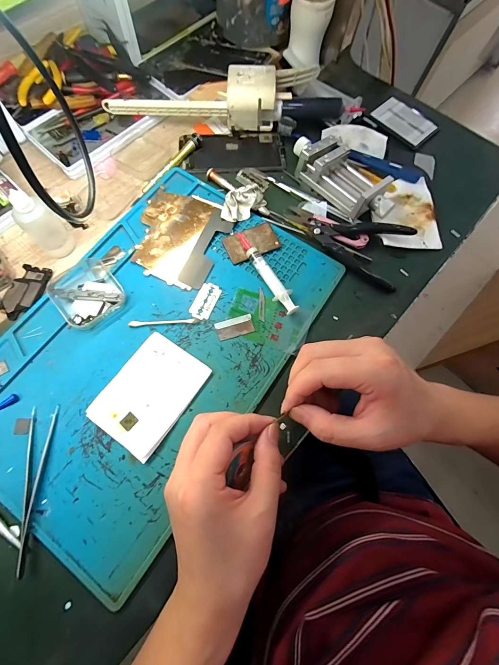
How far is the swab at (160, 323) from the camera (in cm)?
31.8
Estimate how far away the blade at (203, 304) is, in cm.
32.7
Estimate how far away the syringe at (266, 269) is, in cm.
33.3
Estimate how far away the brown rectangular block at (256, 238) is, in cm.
35.0
